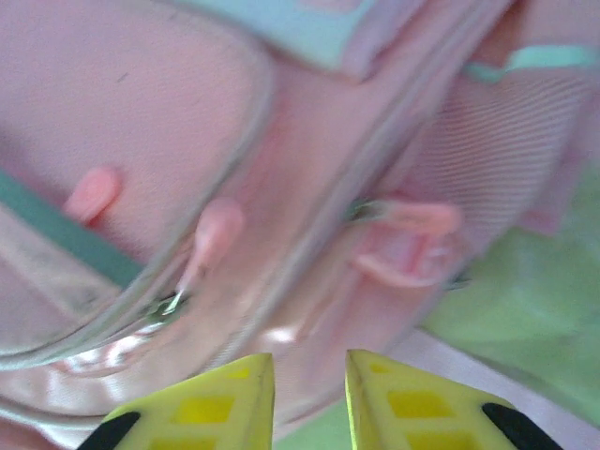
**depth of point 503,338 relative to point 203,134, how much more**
About 5.1cm.

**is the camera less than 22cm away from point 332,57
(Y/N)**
Y.

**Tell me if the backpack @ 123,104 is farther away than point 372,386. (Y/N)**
Y.

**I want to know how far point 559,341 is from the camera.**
About 18.6cm.

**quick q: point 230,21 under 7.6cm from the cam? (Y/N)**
N.

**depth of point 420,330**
About 20.3cm.

